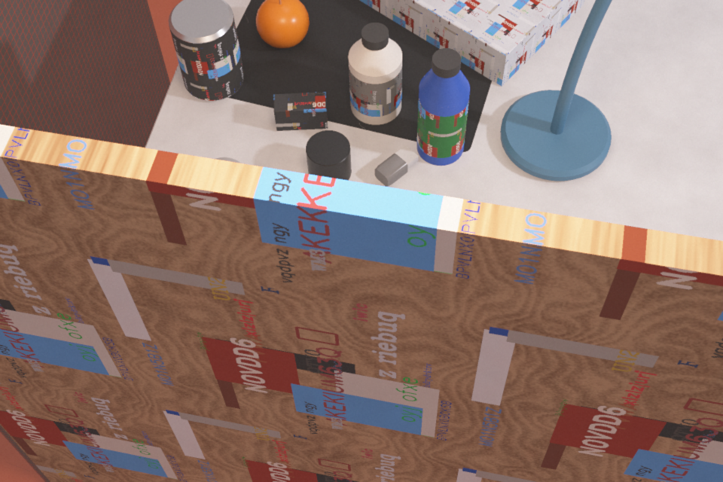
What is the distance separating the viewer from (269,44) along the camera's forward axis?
124.8 centimetres

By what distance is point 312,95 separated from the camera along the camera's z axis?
1173 mm

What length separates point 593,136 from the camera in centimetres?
115.7

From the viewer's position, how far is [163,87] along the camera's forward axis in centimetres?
202.6

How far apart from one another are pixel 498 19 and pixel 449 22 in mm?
58

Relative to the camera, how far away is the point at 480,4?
3.995 feet

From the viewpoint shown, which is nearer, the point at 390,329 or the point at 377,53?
the point at 390,329

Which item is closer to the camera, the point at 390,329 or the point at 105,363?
the point at 390,329

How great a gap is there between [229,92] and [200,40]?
98 mm

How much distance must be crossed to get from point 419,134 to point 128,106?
0.88m

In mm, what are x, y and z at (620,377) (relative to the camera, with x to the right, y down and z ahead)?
(155, 82, 602)

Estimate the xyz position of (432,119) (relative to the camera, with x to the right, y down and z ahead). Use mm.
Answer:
(77, -132, 1094)

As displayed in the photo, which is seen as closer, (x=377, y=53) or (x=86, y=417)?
(x=86, y=417)

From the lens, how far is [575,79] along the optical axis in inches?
42.63

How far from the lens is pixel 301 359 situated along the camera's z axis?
67.9 cm

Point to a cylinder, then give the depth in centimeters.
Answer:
[329, 155], 111.6 centimeters

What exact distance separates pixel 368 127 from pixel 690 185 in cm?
37.5

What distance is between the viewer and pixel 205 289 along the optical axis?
0.62 m

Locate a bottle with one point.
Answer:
(375,76)
